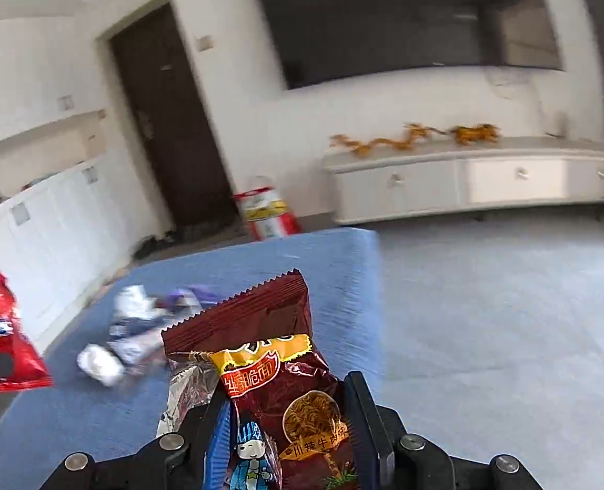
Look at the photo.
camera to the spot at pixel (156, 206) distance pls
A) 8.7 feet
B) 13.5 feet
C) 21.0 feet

A) 8.7 feet

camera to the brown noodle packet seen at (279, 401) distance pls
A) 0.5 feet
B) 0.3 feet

B) 0.3 feet

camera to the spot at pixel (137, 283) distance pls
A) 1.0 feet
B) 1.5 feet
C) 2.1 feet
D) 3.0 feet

C) 2.1 feet

